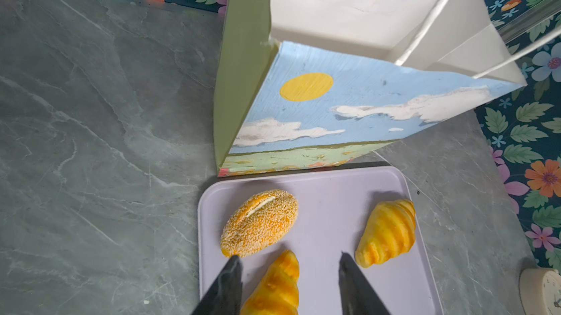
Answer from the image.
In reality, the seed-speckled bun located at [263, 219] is 6 centimeters wide.
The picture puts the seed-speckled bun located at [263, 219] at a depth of 28 centimeters.
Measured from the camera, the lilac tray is 39 centimeters away.
